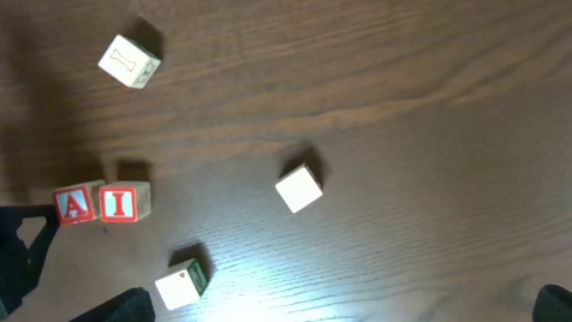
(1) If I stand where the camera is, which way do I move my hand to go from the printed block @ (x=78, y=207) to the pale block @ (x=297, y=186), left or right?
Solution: right
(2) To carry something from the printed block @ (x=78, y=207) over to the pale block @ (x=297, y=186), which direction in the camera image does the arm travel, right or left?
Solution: right
